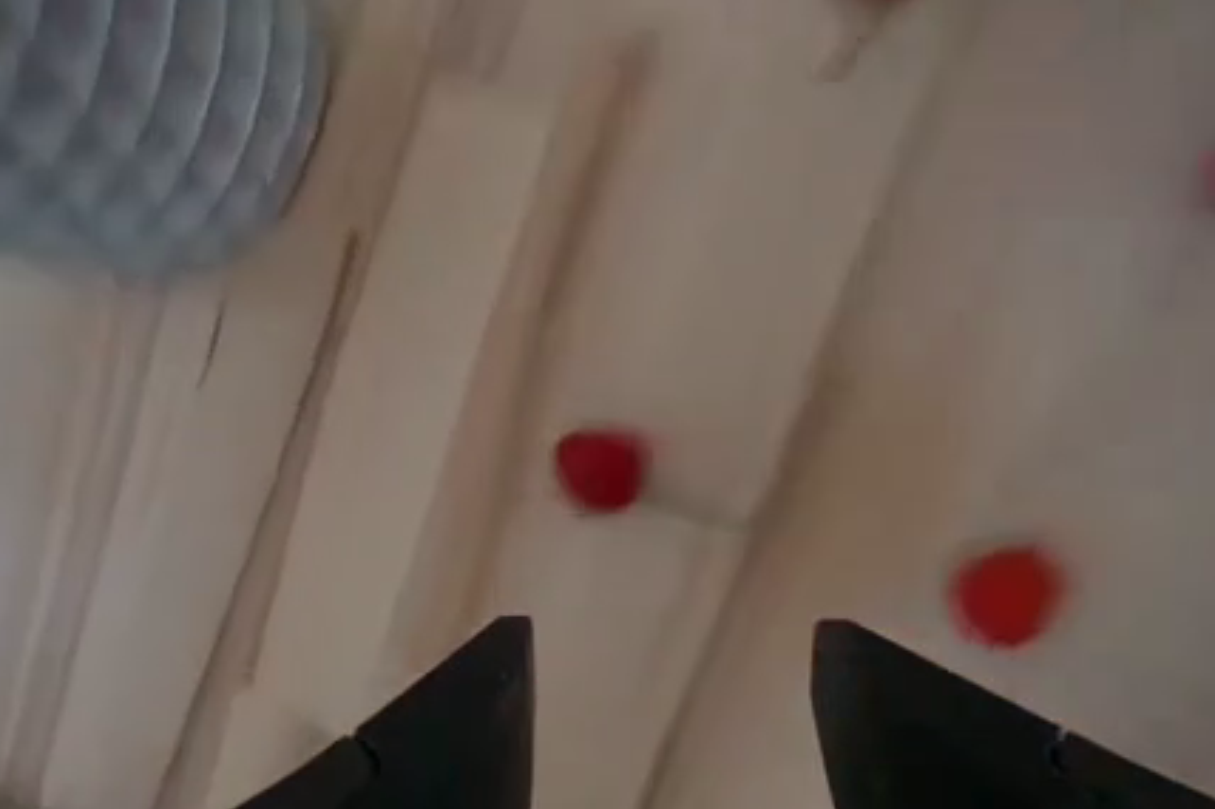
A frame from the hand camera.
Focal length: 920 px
Q1. If a curtain were drawn across the photo starting from the left edge, would the white patterned pot at x=83, y=123 be hidden before the centre is?
A1. yes

Q2. Which side of the white patterned pot at x=83, y=123 would you tap to send it toward the middle of the picture, left or right?
A2. left

